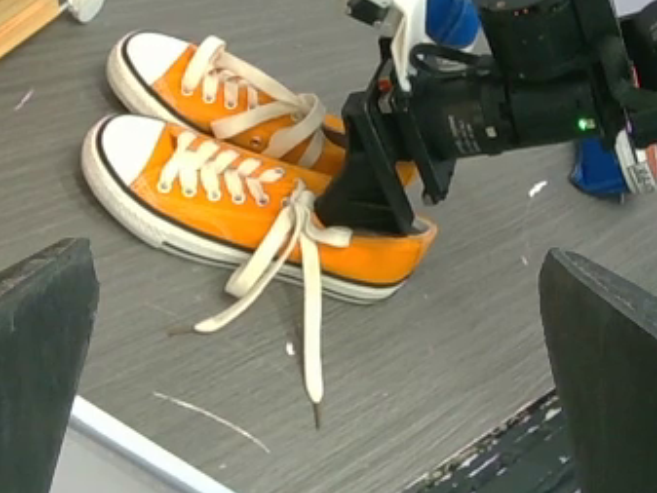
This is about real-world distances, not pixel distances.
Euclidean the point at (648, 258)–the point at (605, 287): 643 mm.
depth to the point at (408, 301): 587 mm.
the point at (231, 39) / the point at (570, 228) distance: 350 mm.
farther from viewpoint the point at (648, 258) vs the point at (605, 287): The point at (648, 258).
